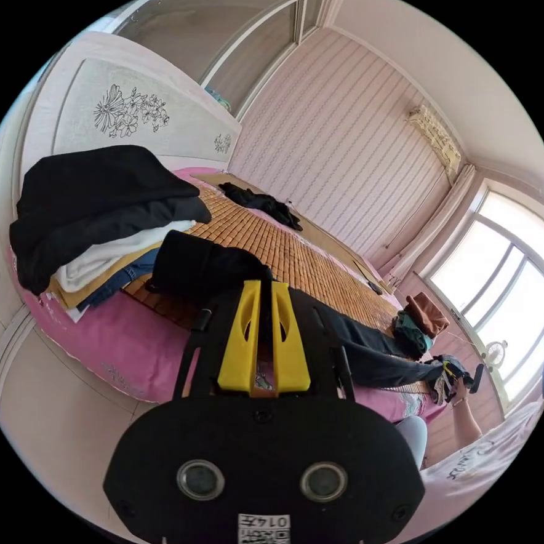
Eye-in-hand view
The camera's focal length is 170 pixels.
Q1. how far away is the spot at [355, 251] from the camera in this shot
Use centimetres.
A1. about 286.7cm

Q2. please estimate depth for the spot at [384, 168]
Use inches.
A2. about 82.3in

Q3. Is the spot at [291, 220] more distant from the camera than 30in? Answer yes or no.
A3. yes

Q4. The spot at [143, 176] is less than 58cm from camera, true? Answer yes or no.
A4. yes

